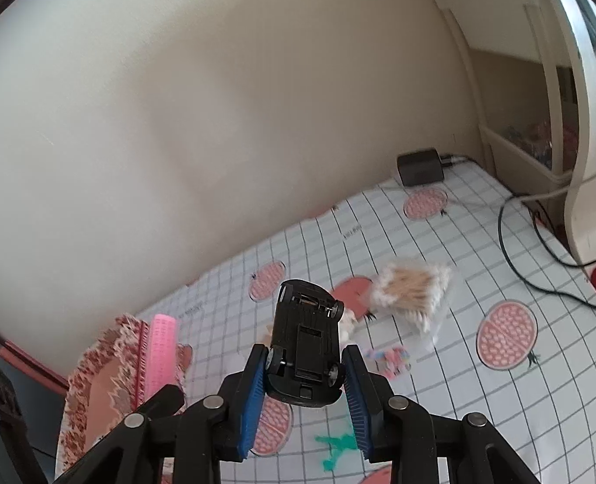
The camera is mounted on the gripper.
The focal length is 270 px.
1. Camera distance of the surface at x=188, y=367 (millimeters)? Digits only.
362
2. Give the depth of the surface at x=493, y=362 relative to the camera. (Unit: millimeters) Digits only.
171
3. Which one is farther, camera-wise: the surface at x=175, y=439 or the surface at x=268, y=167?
surface at x=268, y=167
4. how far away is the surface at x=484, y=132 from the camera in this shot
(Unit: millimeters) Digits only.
389
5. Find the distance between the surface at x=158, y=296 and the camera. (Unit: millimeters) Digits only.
639
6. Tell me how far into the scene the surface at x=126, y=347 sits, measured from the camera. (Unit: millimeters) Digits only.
287
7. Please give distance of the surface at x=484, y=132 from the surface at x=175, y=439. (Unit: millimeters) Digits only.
579
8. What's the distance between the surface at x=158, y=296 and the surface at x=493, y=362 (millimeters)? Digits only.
720
